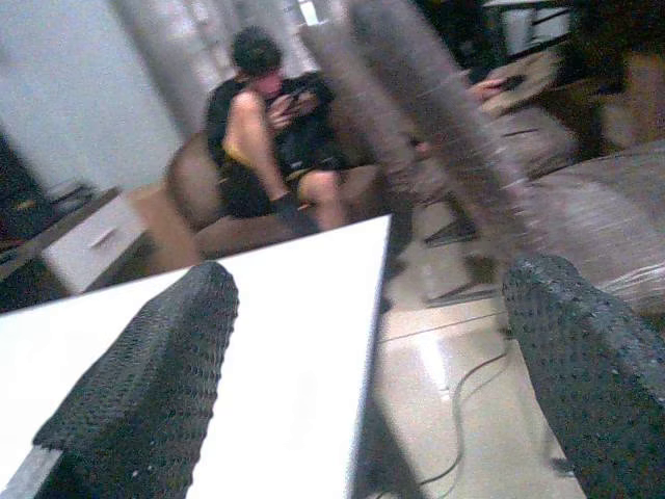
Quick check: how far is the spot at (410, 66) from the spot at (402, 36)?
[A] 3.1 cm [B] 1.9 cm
[A] 3.1 cm
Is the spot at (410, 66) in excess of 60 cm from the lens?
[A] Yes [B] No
[B] No
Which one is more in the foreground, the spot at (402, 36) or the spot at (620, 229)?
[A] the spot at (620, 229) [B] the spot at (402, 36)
[B] the spot at (402, 36)
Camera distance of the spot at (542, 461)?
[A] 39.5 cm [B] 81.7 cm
[B] 81.7 cm
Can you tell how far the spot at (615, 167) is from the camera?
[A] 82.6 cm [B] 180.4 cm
[A] 82.6 cm
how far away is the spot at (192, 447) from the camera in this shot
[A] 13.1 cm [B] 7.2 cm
[B] 7.2 cm
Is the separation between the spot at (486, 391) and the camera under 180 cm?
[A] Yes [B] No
[A] Yes
